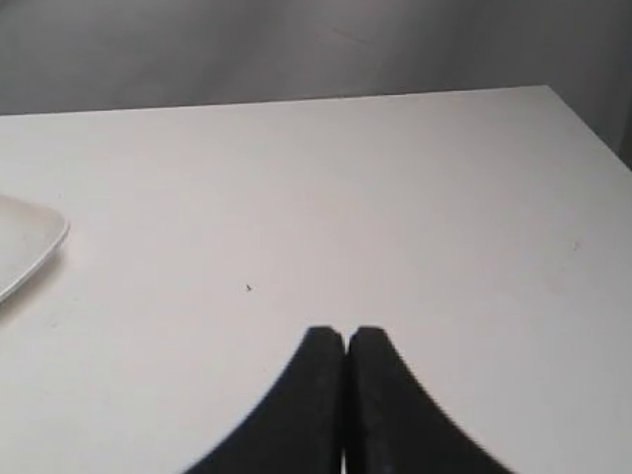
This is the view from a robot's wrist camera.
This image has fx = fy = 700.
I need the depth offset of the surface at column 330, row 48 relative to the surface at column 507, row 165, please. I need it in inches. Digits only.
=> 12.5
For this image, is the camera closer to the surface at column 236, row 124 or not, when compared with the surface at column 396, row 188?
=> no
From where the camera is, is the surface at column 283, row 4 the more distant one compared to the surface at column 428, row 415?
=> yes
